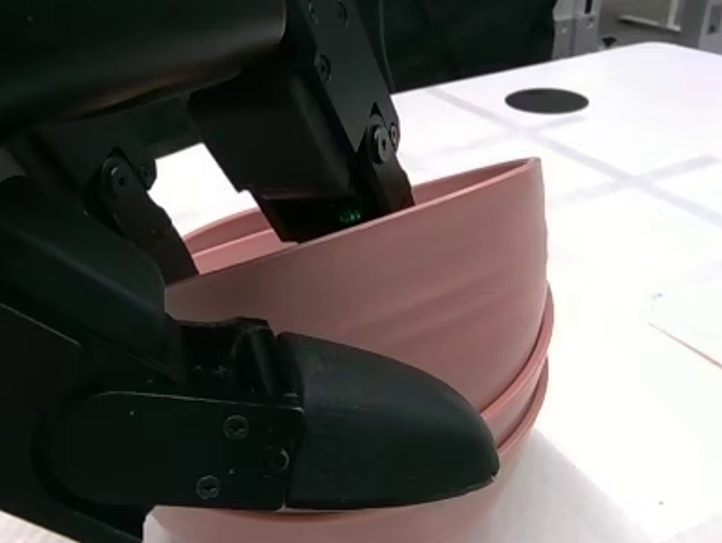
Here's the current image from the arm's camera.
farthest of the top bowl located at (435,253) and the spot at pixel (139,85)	the top bowl located at (435,253)
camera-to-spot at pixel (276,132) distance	12 centimeters
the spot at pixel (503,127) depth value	50 centimeters
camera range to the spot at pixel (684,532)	21 centimeters
